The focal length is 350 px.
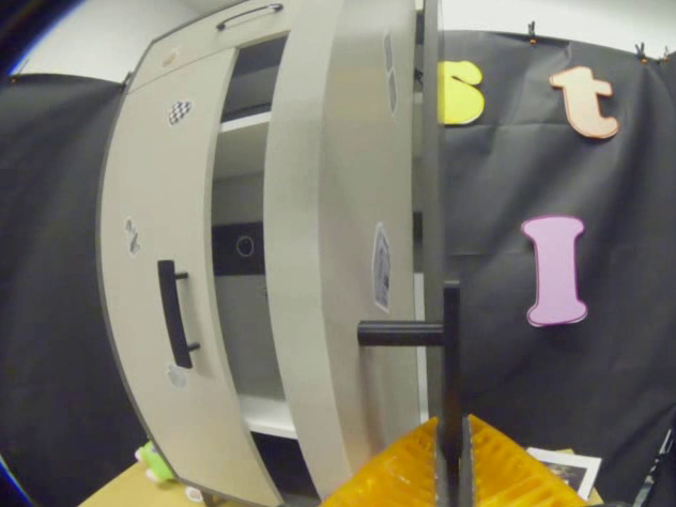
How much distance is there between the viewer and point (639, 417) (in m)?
0.353

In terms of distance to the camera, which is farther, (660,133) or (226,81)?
(660,133)

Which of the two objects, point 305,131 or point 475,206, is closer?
point 305,131

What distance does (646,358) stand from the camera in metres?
0.348

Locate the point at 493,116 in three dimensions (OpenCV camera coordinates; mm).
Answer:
(199, -227, 408)

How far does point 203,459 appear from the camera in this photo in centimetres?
23.1

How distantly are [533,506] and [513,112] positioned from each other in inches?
19.63

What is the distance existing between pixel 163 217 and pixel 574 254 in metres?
0.468

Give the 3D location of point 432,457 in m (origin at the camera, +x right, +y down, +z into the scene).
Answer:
(0.027, 0.077, 0.092)

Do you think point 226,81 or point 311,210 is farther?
point 226,81

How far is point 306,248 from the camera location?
0.102m

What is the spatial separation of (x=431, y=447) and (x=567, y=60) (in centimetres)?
58.5

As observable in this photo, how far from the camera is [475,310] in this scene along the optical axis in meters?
0.429

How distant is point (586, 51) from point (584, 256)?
391mm

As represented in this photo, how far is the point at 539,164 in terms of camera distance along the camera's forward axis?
0.392m

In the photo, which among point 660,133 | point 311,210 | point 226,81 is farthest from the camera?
point 660,133

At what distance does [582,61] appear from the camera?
35.3cm

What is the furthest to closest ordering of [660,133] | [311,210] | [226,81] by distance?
[660,133], [226,81], [311,210]

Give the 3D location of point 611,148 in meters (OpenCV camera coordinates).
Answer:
(0.370, -0.191, 0.353)

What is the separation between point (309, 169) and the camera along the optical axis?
0.102m

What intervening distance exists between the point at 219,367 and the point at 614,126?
22.51 inches

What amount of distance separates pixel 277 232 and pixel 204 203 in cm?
10.3

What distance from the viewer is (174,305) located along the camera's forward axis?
0.630 ft
